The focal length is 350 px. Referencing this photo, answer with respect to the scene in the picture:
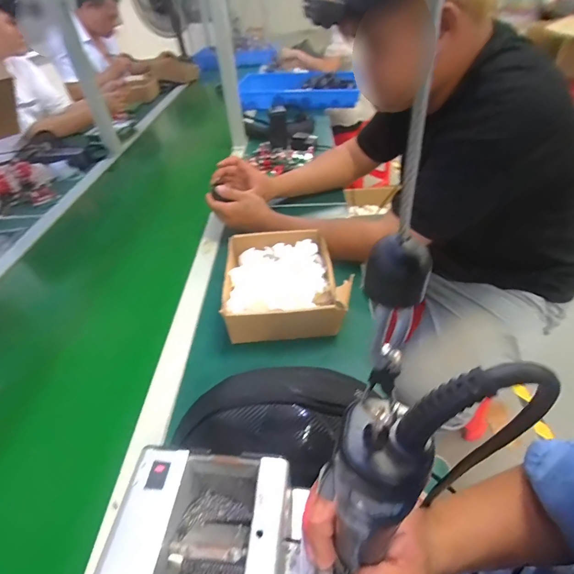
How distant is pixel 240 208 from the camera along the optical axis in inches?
28.79

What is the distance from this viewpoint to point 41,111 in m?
1.467

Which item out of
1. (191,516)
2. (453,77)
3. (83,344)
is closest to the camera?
(191,516)

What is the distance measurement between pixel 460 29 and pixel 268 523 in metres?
0.807

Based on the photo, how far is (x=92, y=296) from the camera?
1.090 metres

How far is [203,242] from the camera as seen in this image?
2.508 feet

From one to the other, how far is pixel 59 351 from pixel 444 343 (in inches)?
37.21

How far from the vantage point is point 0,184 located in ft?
3.230

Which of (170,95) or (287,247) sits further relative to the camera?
(170,95)

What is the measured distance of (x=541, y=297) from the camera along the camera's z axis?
72.0 centimetres

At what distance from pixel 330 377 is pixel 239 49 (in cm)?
249.5

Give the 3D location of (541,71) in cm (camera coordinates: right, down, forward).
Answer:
(36.7, -31.1, 50.5)

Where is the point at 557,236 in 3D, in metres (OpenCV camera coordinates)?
(0.515, -0.096, 0.668)

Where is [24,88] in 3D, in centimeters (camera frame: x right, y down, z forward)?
(-105.2, -79.8, 140.8)

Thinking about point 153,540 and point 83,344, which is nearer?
point 153,540

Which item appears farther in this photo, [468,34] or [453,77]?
[453,77]

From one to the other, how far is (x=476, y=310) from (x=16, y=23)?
169.3cm

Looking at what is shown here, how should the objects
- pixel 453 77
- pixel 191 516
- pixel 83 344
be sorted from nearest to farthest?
pixel 191 516 < pixel 453 77 < pixel 83 344

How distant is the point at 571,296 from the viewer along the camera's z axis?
73.0 cm

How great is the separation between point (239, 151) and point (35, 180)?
0.613 meters

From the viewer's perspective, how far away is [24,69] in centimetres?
138.3

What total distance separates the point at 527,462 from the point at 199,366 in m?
0.407

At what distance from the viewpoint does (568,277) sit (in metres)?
0.711
